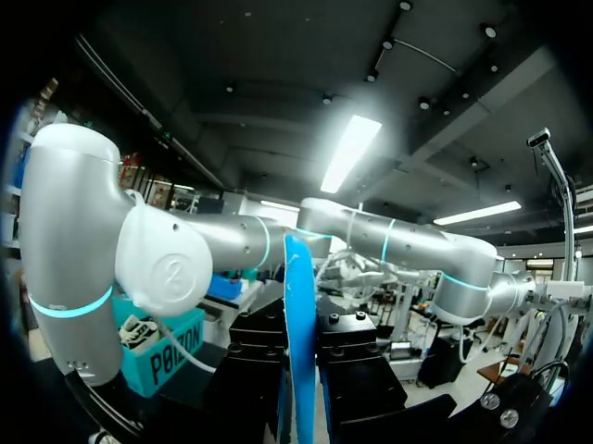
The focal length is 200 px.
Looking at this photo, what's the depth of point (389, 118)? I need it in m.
It's roughly 1.854 m from the lens.
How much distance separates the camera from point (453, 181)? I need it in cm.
Approximately 222.2 cm.
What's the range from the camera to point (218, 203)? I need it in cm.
It's 178.4 cm away.
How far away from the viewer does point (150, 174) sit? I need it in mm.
About 2988 mm.
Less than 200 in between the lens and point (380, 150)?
yes
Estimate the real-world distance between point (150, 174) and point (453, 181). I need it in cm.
Roughly 540.0 cm in a straight line.
